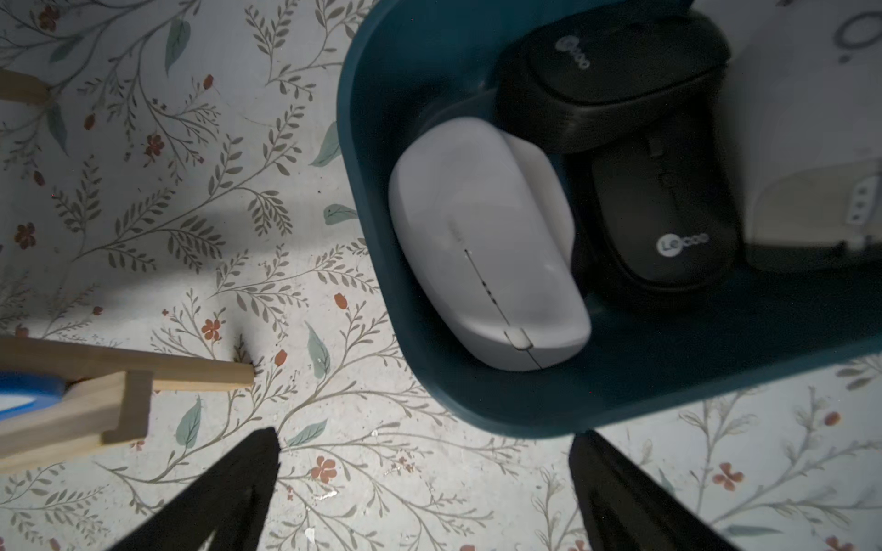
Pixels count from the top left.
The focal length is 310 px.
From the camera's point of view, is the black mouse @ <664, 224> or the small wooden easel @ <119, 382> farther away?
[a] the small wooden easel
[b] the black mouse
b
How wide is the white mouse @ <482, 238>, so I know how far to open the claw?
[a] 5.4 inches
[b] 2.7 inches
b
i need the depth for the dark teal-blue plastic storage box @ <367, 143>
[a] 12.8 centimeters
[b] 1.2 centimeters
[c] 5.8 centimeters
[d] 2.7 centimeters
a
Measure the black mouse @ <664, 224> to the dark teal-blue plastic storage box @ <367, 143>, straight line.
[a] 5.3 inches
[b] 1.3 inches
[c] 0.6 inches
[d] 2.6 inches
a
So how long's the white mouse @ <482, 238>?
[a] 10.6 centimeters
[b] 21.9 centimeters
a
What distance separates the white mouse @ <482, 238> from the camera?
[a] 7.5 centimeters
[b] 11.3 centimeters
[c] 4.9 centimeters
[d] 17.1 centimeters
b
